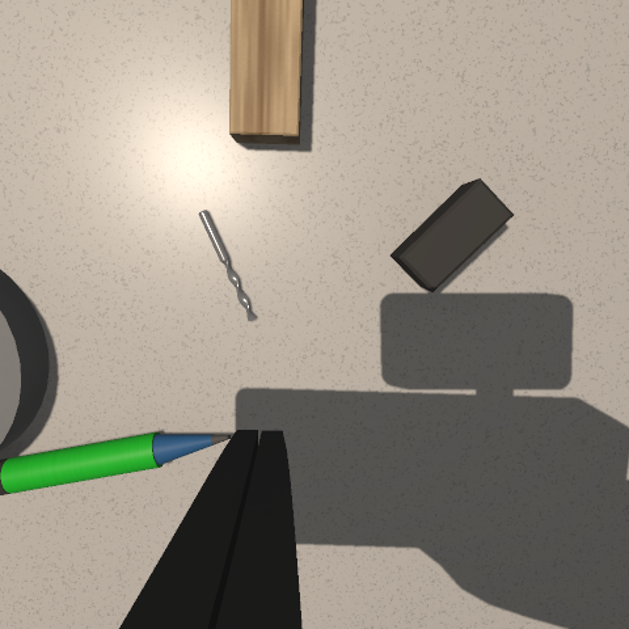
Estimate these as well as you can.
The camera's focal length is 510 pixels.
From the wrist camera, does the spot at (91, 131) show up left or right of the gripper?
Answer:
left
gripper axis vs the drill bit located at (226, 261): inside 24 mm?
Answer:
No
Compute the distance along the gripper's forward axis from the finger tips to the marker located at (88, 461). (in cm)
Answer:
8.6
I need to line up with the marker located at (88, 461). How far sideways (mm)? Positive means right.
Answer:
-87
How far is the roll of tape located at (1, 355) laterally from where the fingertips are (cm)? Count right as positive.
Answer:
-11.8
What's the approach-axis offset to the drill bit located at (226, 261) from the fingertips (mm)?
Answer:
96
